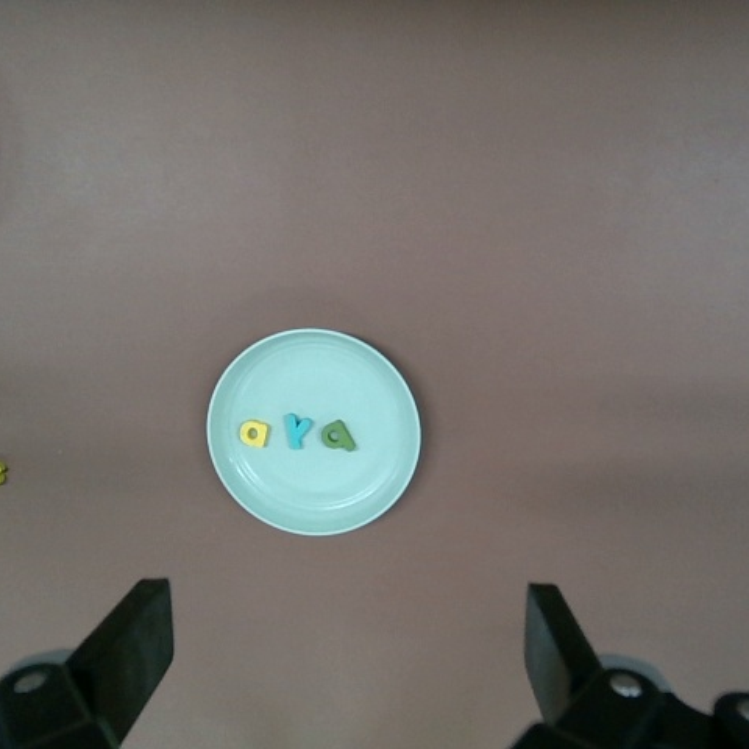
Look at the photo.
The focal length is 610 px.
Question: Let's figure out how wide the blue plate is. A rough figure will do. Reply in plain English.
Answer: The true width of the blue plate is 8 inches.

